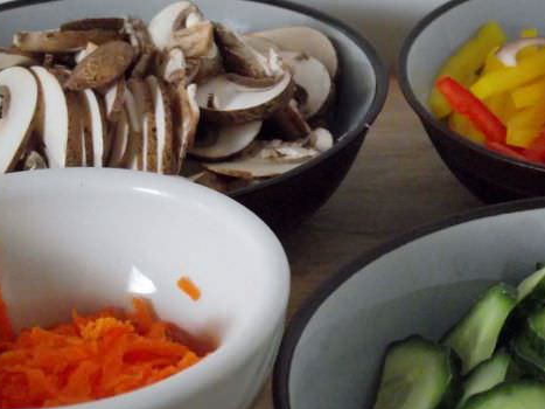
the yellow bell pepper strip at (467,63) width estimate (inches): 0.4
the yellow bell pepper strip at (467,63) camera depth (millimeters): 533
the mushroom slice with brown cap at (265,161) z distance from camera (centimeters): 47.3
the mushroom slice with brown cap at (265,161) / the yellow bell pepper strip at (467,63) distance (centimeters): 9.2
